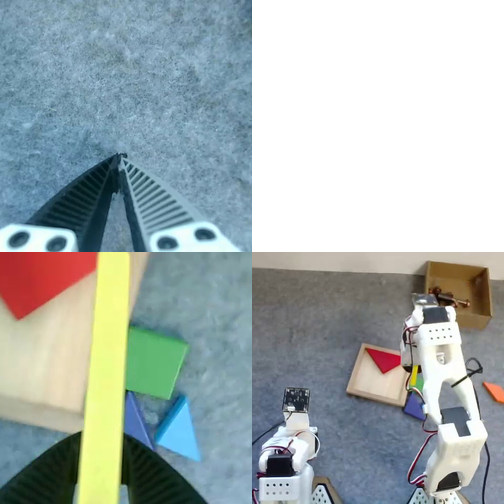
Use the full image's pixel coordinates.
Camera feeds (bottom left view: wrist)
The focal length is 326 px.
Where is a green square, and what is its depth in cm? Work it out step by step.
Location: (153, 361)
Edge pixels: (144, 394), (160, 333)
Size in the image = √((160 − 144)² + (394 − 333)²) = 63 px
True size ≈ 3.7 cm
Distance from the camera = focal length × true size ÷ size in the image = 326 × 3.7 ÷ 63 = 19.1 cm
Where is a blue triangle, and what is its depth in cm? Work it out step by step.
Location: (177, 426)
Edge pixels: (154, 436), (193, 427)
Size in the image = √((193 − 154)² + (436 − 427)²) = 40 px
True size ≈ 2.5 cm
Distance from the camera = focal length × true size ÷ size in the image = 326 × 2.5 ÷ 40 = 20.4 cm
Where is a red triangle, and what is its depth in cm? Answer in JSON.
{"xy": [27, 266], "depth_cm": 16.5}
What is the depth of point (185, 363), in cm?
19.4
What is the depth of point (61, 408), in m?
0.205
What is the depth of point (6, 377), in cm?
19.8
